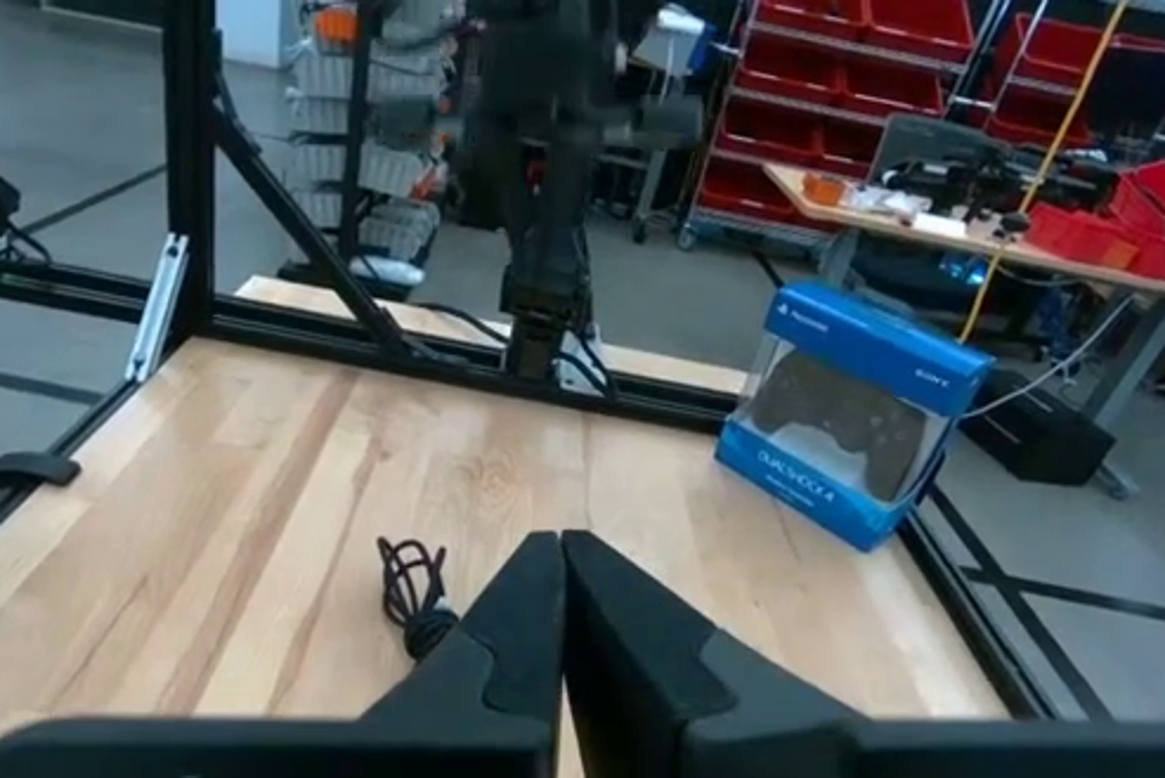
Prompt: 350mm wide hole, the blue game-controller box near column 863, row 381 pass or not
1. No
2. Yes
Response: 2.

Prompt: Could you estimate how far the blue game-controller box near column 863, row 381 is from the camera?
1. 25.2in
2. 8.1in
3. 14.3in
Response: 1.

